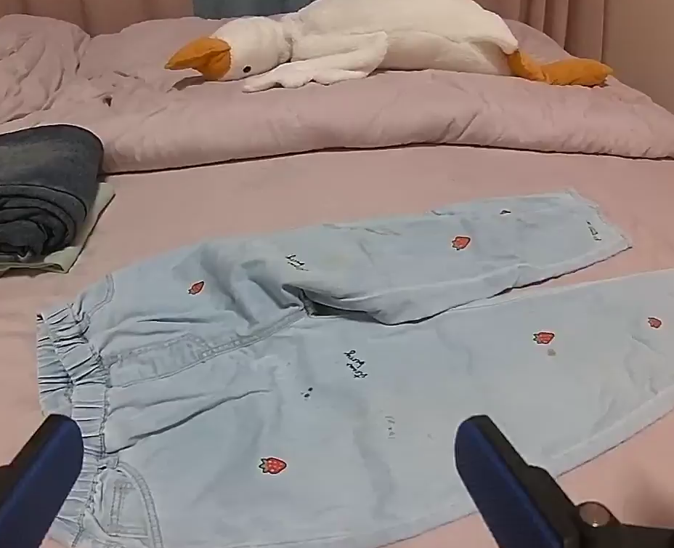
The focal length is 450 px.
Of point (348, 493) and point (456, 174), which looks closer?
point (348, 493)

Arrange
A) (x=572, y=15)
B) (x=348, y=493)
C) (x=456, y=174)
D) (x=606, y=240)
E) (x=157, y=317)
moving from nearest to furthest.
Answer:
(x=348, y=493) < (x=157, y=317) < (x=606, y=240) < (x=456, y=174) < (x=572, y=15)

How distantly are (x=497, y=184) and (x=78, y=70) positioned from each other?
99.9 cm

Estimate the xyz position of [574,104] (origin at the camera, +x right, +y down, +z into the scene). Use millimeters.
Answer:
(457, -317, 712)

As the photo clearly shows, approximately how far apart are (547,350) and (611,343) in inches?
3.08

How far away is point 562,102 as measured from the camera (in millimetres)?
710

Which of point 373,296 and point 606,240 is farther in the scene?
point 606,240

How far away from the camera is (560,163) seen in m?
0.658

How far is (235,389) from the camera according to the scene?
0.323m

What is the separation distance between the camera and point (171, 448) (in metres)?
0.283

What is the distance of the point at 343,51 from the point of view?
0.744 metres

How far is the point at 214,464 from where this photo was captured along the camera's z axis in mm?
277

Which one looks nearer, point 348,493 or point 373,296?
point 348,493

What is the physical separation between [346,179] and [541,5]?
1283 mm

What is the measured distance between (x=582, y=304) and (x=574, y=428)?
0.148 metres

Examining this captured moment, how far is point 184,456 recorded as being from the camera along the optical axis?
0.279 metres

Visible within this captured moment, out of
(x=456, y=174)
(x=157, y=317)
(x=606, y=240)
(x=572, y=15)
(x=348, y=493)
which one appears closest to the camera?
(x=348, y=493)

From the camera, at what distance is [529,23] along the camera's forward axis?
1.317 metres

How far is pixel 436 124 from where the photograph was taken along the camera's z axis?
651 mm

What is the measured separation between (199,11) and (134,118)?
2.708 feet

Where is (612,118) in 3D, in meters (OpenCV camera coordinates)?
(0.535, -0.296, 0.696)

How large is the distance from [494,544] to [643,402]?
194 mm

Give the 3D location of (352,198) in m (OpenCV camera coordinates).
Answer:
(0.021, -0.095, 0.556)
